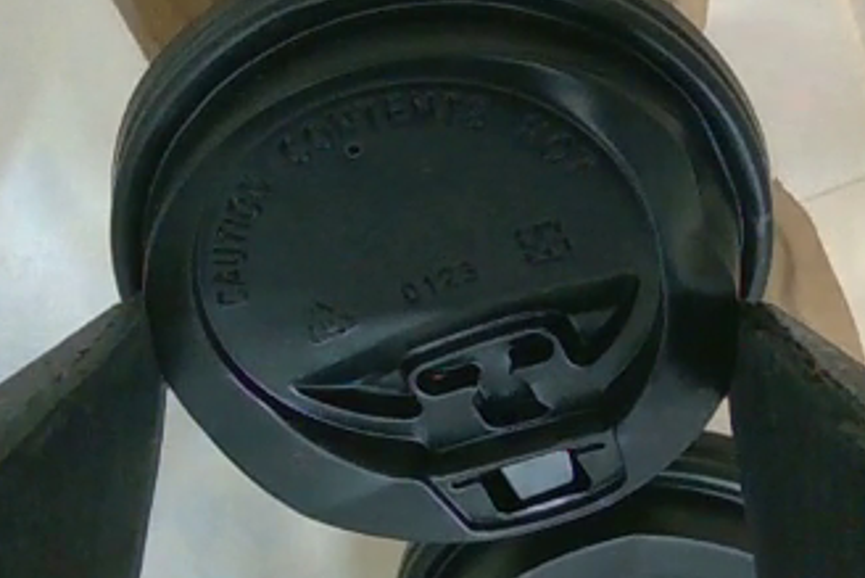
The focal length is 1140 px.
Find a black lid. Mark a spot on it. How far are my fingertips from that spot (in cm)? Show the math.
Where the fingertips would meet: pixel (448, 328), depth ≈ 15.0 cm
Black lid: pixel (439, 228), depth ≈ 14.1 cm
Forward = object depth - fingertip depth = 14.1 - 15.0 = -0.9 cm
Right of the fingertips ≈ -0.1 cm
Down from the fingertips ≈ -1.3 cm
Distance = √(forward² + right² + down²) = √((-0.9)² + (-0.1)² + (-1.3)²) = 1.6 cm
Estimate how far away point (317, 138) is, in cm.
13.5
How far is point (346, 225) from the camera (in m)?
0.140
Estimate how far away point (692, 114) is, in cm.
14.1
